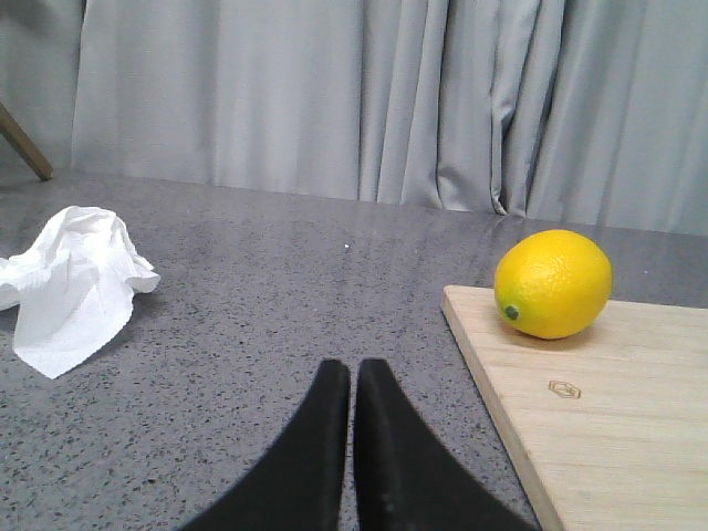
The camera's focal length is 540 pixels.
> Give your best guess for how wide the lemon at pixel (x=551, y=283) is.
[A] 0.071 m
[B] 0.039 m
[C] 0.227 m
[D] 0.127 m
A
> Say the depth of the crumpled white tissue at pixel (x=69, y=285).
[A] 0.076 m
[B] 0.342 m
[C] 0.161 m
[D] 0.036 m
B
